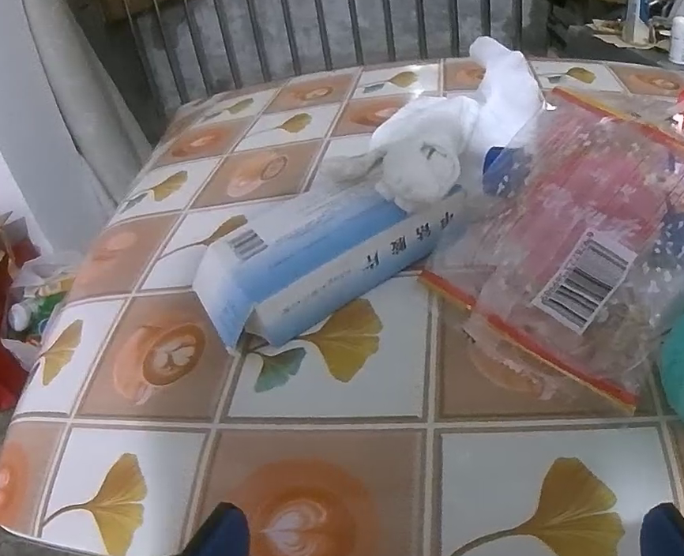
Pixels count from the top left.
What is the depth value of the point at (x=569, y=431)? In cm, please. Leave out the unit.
17.4

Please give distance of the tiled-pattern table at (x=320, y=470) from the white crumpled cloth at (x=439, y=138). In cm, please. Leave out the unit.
18.9

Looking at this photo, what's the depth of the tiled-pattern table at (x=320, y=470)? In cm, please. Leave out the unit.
18.7

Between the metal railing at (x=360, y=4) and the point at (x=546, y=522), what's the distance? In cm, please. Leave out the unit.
241.1

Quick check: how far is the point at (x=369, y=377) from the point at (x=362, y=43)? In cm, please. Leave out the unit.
234.9

